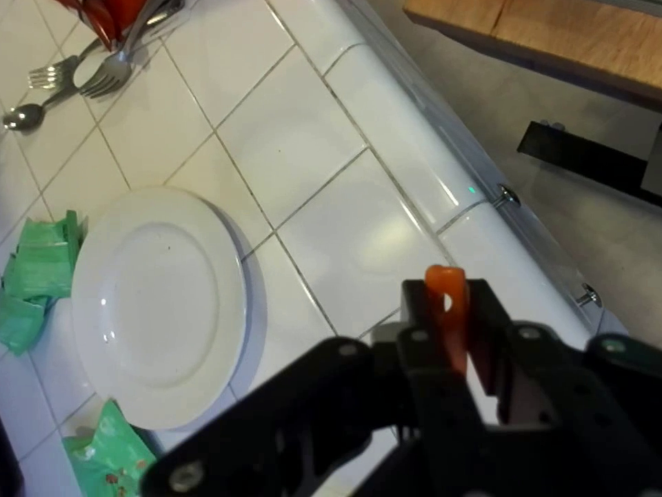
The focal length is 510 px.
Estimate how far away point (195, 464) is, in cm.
8.6
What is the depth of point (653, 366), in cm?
11.1
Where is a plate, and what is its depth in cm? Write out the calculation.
Pixel: (157, 290)
Edges: (148, 188), (170, 428)
Span in pixels = √((170 - 148)² + (428 - 188)²) = 241 px
Physical span ≈ 20.7 cm
Depth = focal length · physical span / span in pixels = 510 · 20.7 / 241 = 43.8 cm
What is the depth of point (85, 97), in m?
0.534
